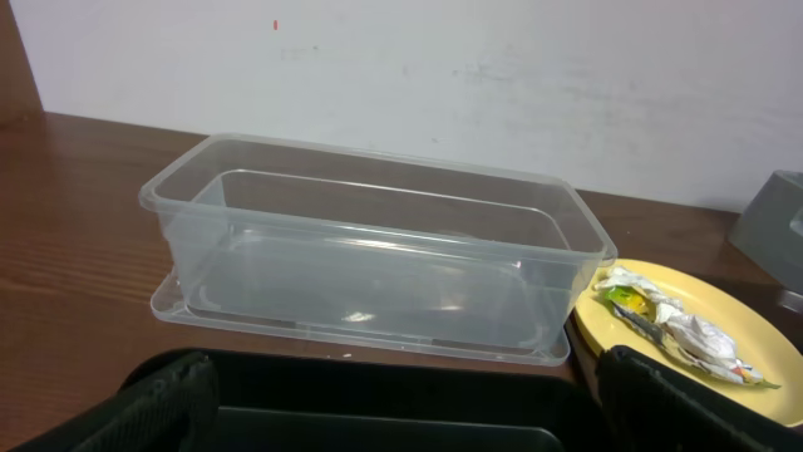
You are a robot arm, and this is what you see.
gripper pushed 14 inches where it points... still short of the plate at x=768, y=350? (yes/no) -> no
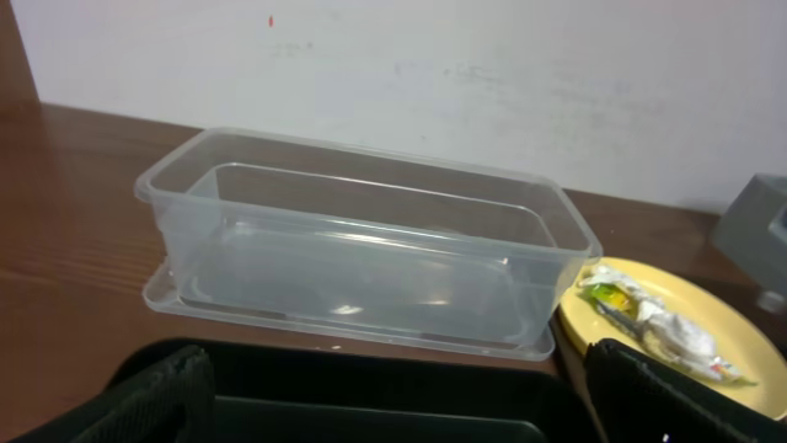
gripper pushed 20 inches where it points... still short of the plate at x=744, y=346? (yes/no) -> no
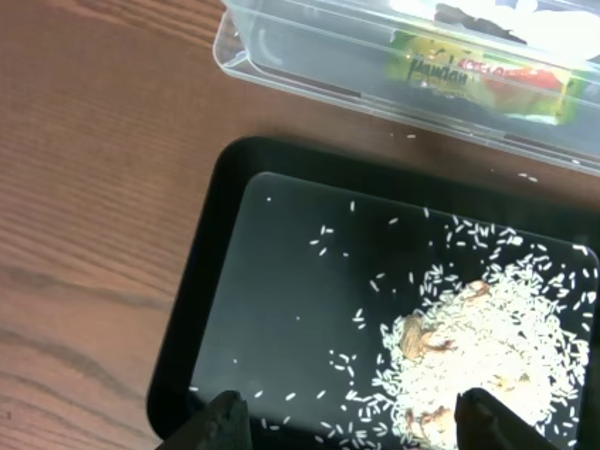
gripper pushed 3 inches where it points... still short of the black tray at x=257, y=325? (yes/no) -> yes
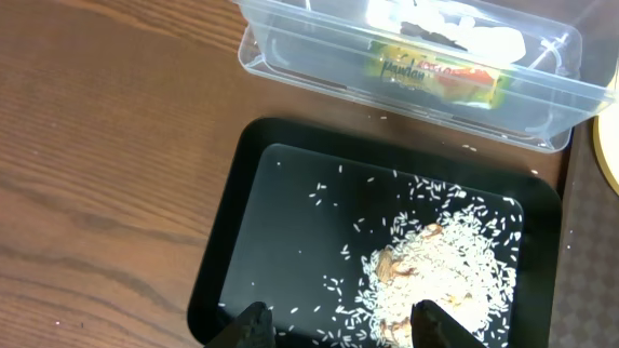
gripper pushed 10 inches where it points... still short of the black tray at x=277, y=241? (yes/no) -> no
